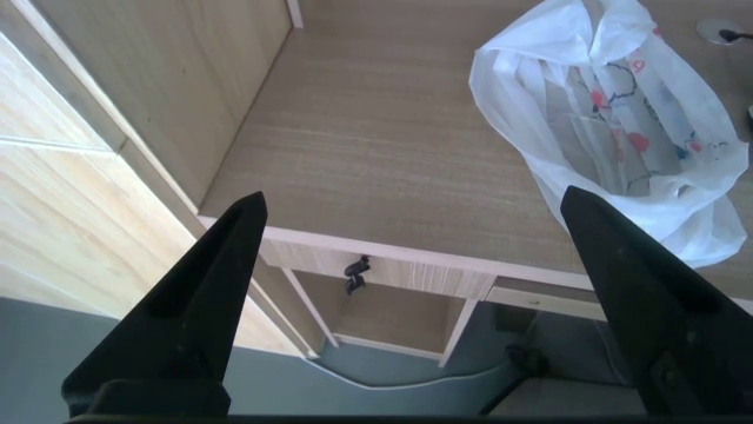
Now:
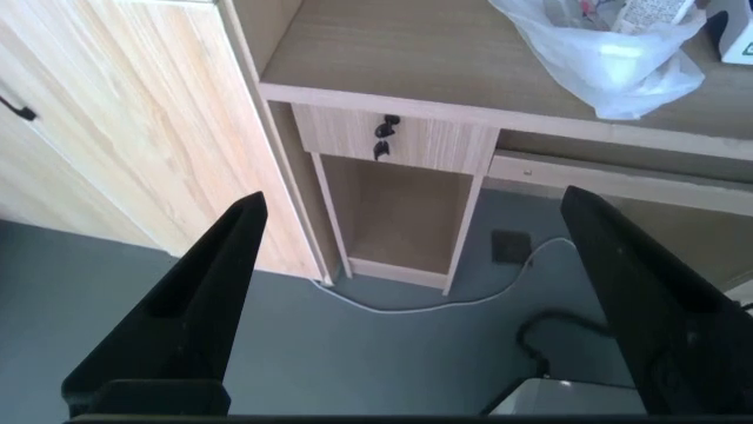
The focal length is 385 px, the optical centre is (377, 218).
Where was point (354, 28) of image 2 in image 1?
[319, 133]
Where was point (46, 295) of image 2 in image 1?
[0, 372]
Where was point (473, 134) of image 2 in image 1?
[466, 275]
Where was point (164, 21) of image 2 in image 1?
[59, 164]
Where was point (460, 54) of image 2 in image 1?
[450, 173]
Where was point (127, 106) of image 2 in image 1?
[46, 227]
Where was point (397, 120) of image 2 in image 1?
[372, 255]
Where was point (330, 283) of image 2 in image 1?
[314, 355]
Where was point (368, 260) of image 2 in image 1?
[355, 337]
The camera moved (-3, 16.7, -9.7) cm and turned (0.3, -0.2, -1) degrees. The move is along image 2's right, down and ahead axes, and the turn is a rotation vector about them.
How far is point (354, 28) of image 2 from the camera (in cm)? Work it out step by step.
Match in image 1: (319, 133)
Lens distortion: small
With the camera's turn undone = (319, 133) rotated by (-0.3, 0.2, 1) degrees = (322, 134)
Shift in y = 134 - 28 = 106 px
Pixels from centre = 134 - 218 = -84 px
Depth = (focal length * move down - pixels from centre * move ahead) / shift = (385 * 16.7 - (-84) * (-9.7)) / 106 = (6429.5 - 814.8) / 106 = 5614.7 / 106 = 53.0 cm
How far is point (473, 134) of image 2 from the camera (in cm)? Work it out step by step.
Match in image 1: (466, 275)
Lens distortion: small
With the camera's turn undone = (466, 275) rotated by (-0.3, 0.2, 1) degrees = (466, 279)
Shift in y = 279 - 134 = 145 px
Pixels from centre = 279 - 218 = 61 px
Depth = (focal length * move down - pixels from centre * move ahead) / shift = (385 * 16.7 - 61 * (-9.7)) / 145 = (6429.5 - (-591.7)) / 145 = 7021.2 / 145 = 48.4 cm
